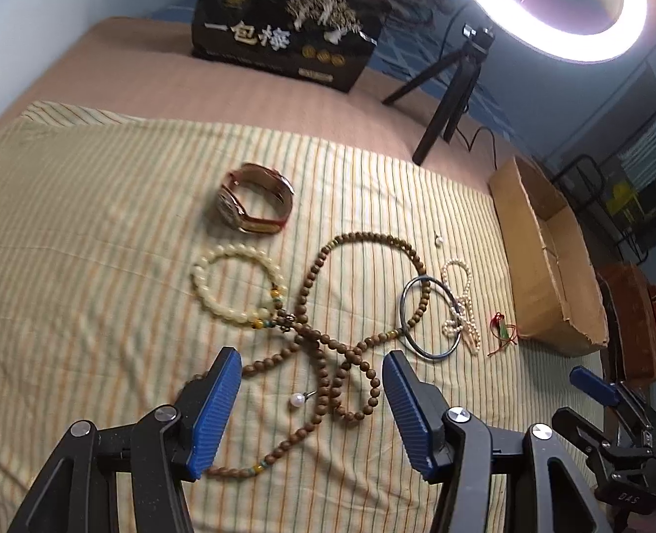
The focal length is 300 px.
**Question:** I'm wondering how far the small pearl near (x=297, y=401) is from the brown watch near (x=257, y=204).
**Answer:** 15cm

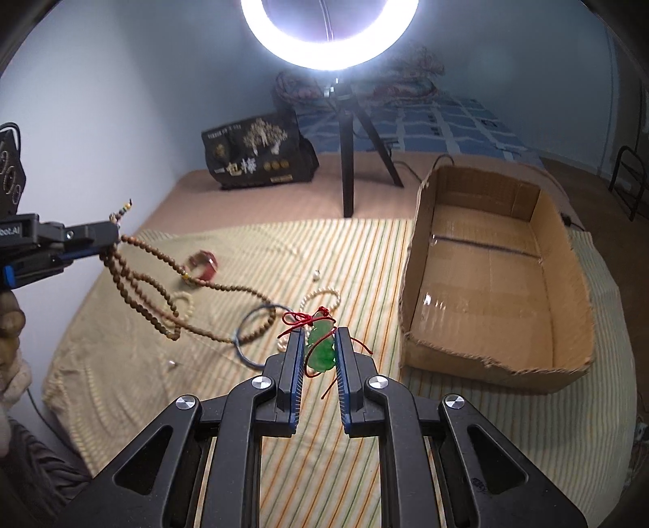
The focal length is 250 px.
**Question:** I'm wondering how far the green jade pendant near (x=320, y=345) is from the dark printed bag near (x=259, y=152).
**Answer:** 44cm

